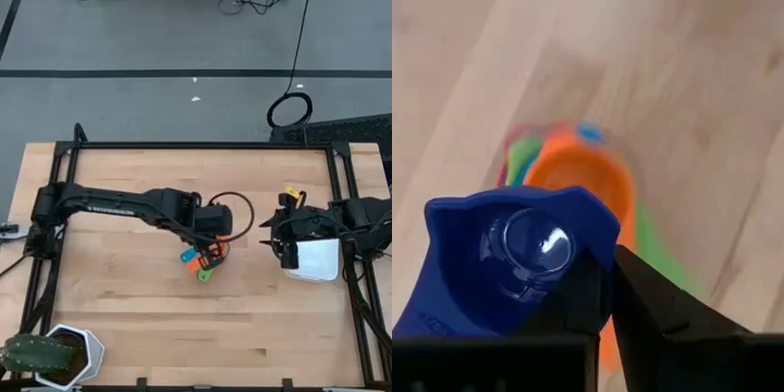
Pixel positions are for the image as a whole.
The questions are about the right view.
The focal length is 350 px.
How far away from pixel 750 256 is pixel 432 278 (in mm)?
236

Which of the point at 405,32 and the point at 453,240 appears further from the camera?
the point at 405,32

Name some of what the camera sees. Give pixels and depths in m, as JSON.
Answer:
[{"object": "dark blue cup", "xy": [507, 261], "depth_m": 0.113}]

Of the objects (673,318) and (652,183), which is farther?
(652,183)

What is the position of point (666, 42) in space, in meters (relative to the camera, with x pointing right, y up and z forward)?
(0.058, 0.115, 0.267)

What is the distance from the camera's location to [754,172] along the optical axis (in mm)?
271

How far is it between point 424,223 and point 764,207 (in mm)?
250

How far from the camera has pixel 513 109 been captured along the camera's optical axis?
25.3cm

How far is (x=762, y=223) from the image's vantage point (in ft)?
0.886

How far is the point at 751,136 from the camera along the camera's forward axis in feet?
0.891

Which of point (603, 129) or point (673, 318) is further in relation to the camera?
point (603, 129)

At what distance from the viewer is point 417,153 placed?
9.66 inches

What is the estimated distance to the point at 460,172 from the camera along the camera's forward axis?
0.814 feet

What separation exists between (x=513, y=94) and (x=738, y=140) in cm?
17.1

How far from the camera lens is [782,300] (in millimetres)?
270

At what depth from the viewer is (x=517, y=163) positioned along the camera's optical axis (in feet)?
0.629

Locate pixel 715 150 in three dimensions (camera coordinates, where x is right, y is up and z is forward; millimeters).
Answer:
(95, 34, 268)
